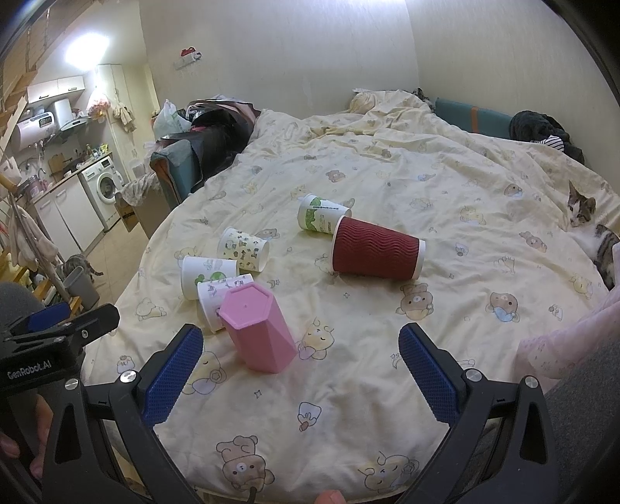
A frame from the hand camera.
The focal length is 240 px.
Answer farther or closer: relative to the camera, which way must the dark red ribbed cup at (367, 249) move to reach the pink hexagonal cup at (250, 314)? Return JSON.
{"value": "closer"}
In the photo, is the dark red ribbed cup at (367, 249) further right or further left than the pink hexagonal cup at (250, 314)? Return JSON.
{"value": "right"}
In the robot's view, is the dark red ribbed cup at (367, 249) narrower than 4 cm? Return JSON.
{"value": false}
